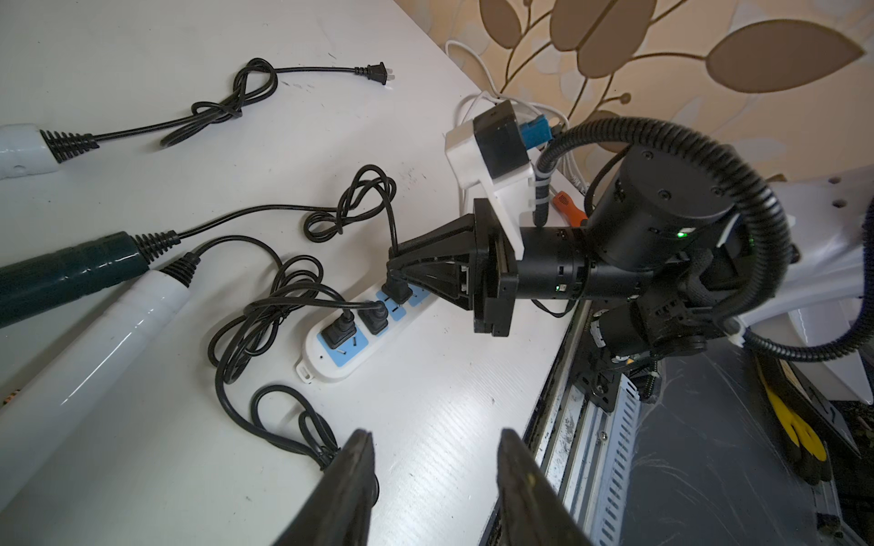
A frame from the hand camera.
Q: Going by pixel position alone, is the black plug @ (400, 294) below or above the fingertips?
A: Above.
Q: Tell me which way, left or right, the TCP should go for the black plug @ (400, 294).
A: Left.
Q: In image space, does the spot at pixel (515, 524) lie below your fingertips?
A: Yes.
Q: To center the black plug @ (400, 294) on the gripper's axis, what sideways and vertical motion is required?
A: 1.3 in left and 2.5 in down.
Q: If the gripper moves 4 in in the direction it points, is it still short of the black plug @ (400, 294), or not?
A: Yes.
